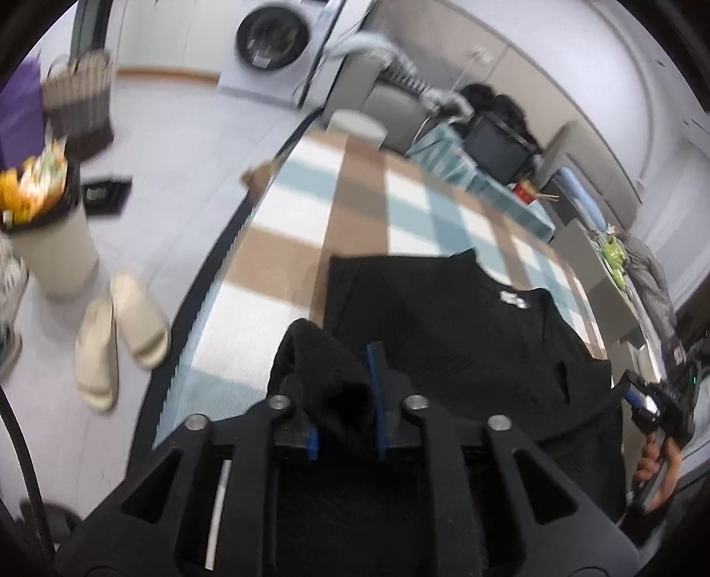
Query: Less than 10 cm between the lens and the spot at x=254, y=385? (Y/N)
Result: N
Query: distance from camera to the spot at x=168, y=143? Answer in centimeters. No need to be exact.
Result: Depth: 109 cm.
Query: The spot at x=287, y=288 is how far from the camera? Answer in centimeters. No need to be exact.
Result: The camera is 23 cm from the spot at x=287, y=288.
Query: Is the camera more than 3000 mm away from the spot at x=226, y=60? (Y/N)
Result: N
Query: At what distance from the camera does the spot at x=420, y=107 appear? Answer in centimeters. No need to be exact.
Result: It's roughly 137 cm from the lens.
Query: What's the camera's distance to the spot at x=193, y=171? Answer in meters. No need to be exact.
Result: It's 1.04 m away.
